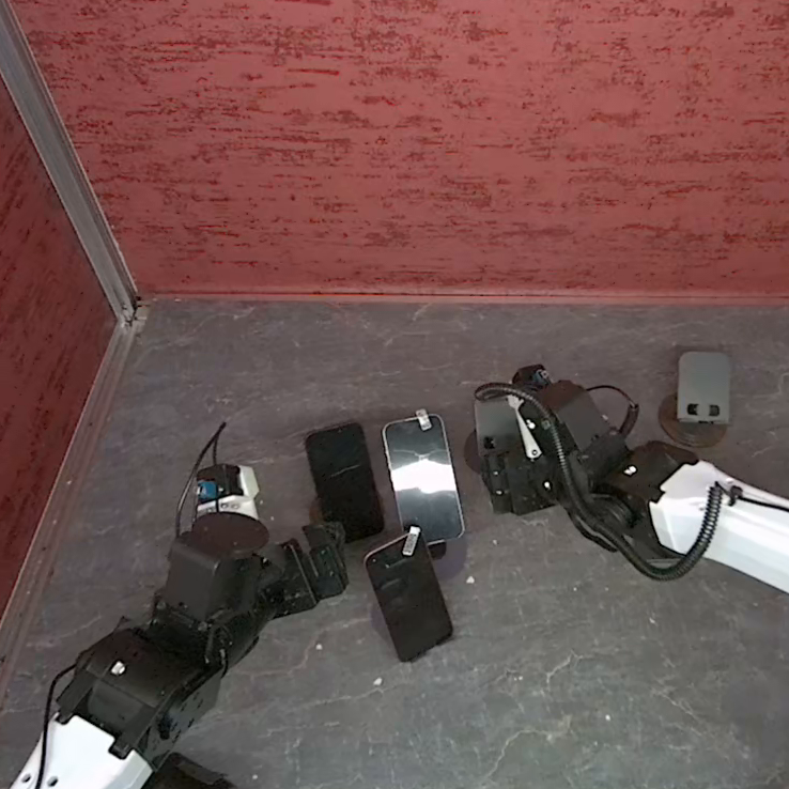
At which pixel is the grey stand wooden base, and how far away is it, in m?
(704, 375), 1.038 m
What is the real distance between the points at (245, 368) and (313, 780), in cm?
58.1
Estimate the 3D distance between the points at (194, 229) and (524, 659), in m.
0.773
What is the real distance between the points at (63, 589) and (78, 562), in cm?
3.5
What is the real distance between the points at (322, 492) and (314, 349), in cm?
32.6
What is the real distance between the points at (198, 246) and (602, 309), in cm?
63.8
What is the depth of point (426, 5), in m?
0.891
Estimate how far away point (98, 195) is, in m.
1.118
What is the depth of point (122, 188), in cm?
110.7
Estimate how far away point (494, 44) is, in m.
0.929
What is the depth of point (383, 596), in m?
0.815
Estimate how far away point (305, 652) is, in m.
0.880
